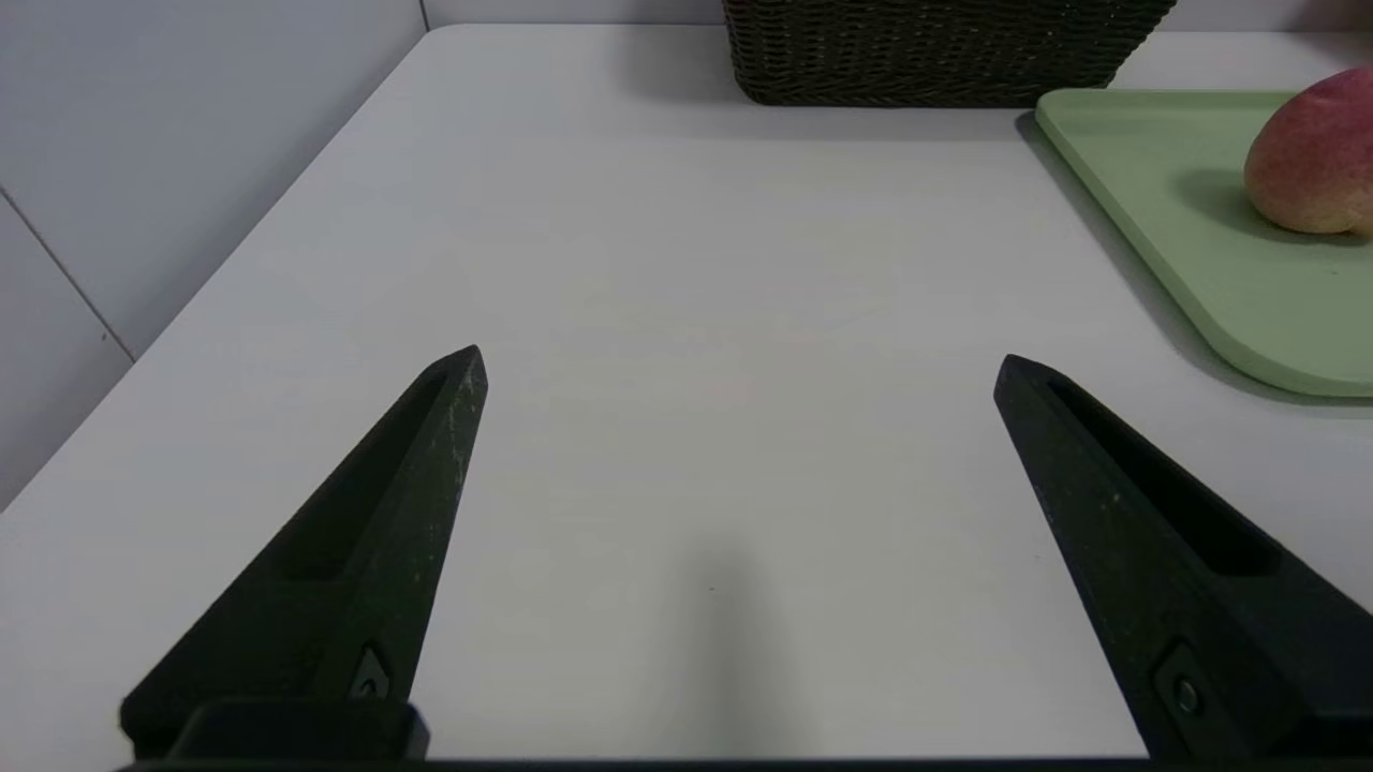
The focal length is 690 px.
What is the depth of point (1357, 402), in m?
0.248
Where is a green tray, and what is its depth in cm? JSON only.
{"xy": [1157, 205], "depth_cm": 34.4}
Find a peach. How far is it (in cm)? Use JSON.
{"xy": [1313, 154], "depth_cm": 29.9}
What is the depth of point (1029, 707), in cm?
17.4
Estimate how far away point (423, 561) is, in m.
0.092
